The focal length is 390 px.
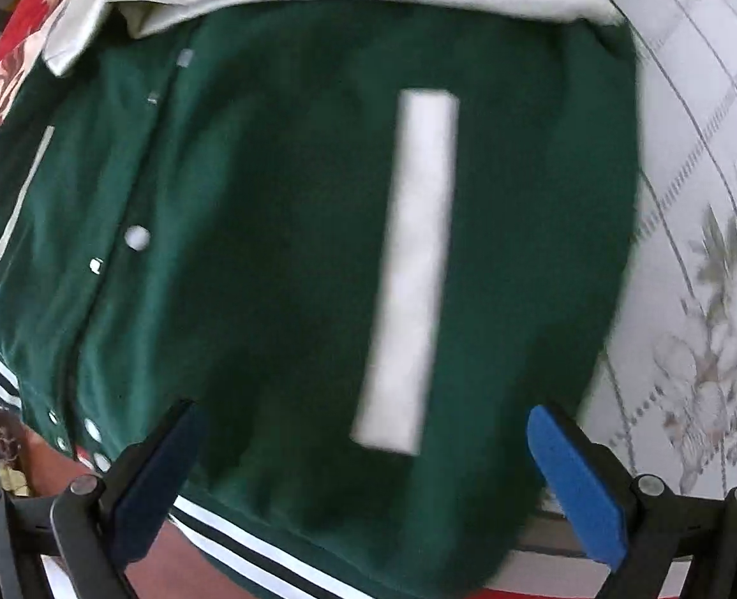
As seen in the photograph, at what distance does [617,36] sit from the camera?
0.136m

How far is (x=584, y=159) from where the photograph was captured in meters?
0.143

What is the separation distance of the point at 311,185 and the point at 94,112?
23.2 centimetres

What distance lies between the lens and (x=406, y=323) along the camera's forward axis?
159 mm

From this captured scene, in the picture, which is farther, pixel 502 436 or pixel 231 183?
pixel 231 183

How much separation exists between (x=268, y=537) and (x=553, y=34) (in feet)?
0.962

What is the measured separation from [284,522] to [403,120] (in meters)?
0.187

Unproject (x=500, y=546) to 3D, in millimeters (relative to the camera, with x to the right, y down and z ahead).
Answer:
(56, 105, 134)

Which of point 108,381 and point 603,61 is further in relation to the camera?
point 108,381

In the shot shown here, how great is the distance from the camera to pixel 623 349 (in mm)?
153

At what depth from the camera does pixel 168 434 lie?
86mm

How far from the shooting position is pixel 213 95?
18.2 centimetres

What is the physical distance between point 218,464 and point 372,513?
0.232ft

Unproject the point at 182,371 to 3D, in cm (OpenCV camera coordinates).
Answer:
(-8.6, 3.4, 16.4)

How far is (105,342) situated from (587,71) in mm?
297

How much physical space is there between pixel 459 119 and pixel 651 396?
6.32 inches

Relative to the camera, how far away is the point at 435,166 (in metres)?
0.161

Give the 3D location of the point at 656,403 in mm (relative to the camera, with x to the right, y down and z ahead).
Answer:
(139, 52, 146)

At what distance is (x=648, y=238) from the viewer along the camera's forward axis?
0.149 metres

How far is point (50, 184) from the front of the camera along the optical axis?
0.807 ft

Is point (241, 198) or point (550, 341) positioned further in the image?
point (241, 198)
